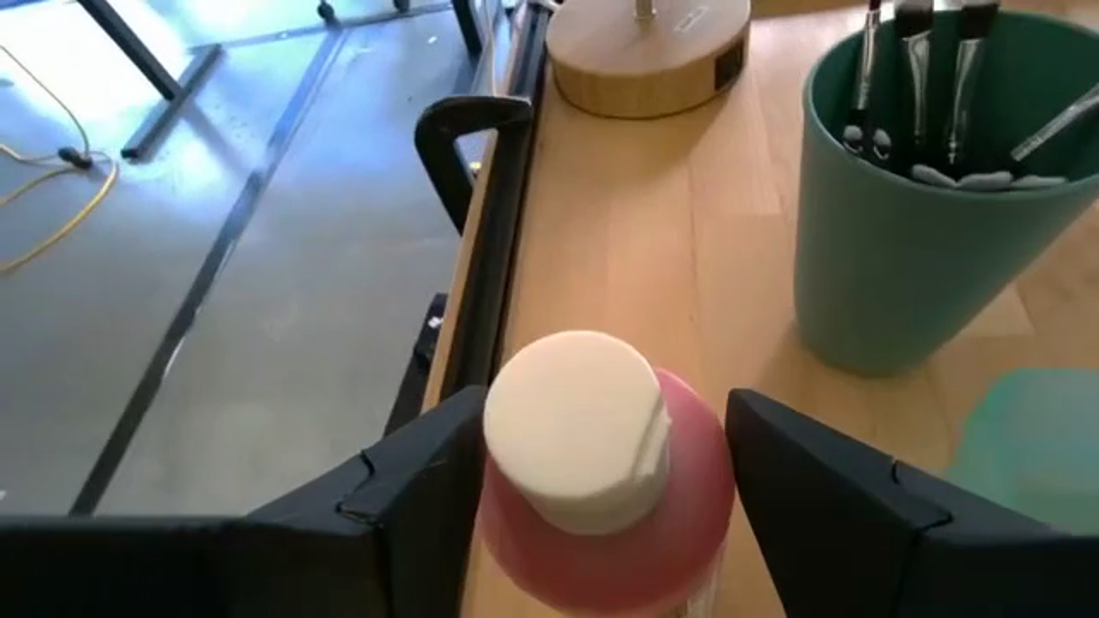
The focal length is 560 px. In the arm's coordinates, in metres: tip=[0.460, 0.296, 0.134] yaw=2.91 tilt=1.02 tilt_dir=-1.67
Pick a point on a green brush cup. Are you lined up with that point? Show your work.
Green brush cup: pixel (933, 196)
Going straight down, the gripper lands at: (606, 411)
Offset right in the image ≈ 0.086 m
Offset up in the image ≈ 0.058 m
Image right, in the arm's axes = (cos(yaw), sin(yaw)) = (cos(2.91), sin(2.91)) = (-0.973, 0.230)
Image up, in the arm's axes = (-sin(yaw), cos(yaw)) = (-0.230, -0.973)
Move = offset right × image right + offset up × image up = 0.086 × (-0.973, 0.230) + 0.058 × (-0.230, -0.973) = (-0.097, -0.037) m
Goal = tip + move = (0.460, 0.296) + (-0.097, -0.037) = (0.363, 0.259) m
Length of the move = √((-0.097)² + (-0.037)²) = 0.104 m
Lined up (within 0.02 m)? 0.104 ≥ 0.02, so no
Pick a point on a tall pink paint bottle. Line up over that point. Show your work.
Tall pink paint bottle: pixel (591, 472)
Going straight down, the gripper lands at: (606, 411)
Offset right in the image ≈ 0.000 m
Offset up in the image ≈ -0.023 m
Image right, in the arm's axes = (cos(yaw), sin(yaw)) = (cos(2.91), sin(2.91)) = (-0.973, 0.230)
Image up, in the arm's axes = (-sin(yaw), cos(yaw)) = (-0.230, -0.973)
Move = offset right × image right + offset up × image up = 0.000 × (-0.973, 0.230) + (-0.023) × (-0.230, -0.973) = (0.005, 0.022) m
Goal = tip + move = (0.460, 0.296) + (0.005, 0.022) = (0.465, 0.318) m
Length of the move = √(0.005² + 0.022²) = 0.023 m
Already lined up (within 0.02 m)? 0.023 ≥ 0.02, so no
